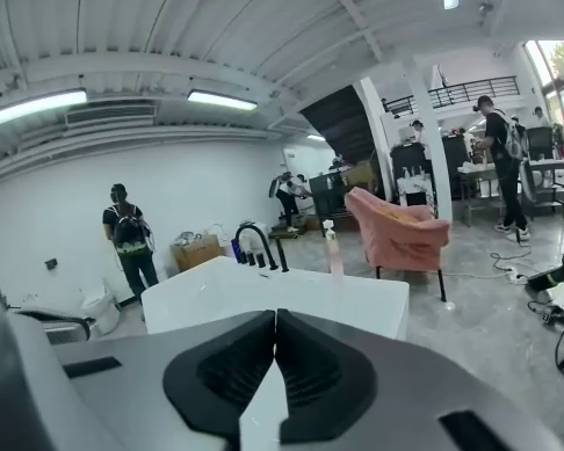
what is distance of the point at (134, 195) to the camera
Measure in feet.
8.0ft.
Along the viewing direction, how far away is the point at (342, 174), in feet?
10.3ft.
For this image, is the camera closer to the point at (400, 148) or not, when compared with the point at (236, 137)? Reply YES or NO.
YES.
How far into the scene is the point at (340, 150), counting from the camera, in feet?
14.5ft.
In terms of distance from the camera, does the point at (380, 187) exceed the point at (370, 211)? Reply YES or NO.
YES.
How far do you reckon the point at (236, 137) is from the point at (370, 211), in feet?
12.4ft.
